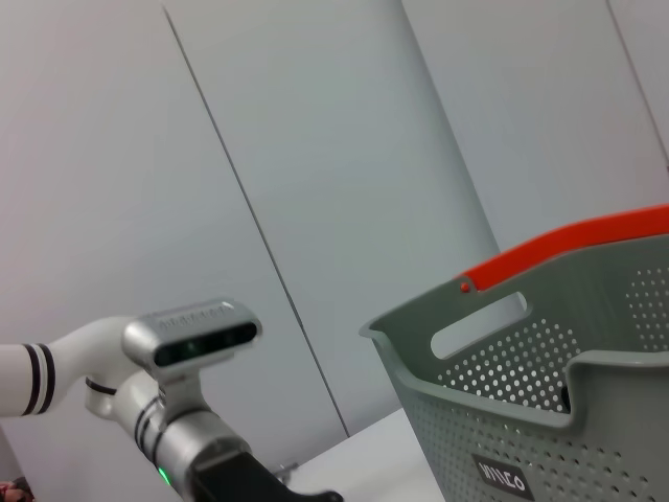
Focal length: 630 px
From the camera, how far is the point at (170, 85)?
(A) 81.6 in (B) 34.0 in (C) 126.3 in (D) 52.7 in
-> B
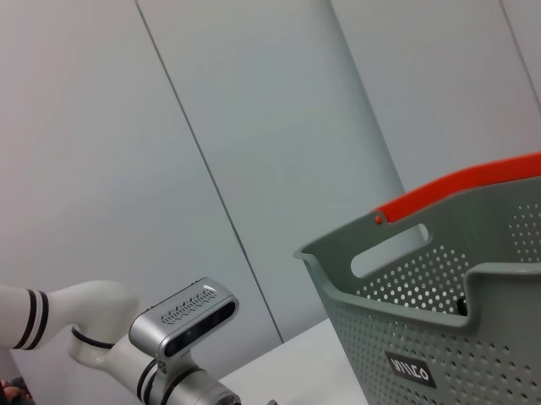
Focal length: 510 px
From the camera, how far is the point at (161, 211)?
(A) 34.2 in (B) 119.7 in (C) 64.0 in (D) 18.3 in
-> A
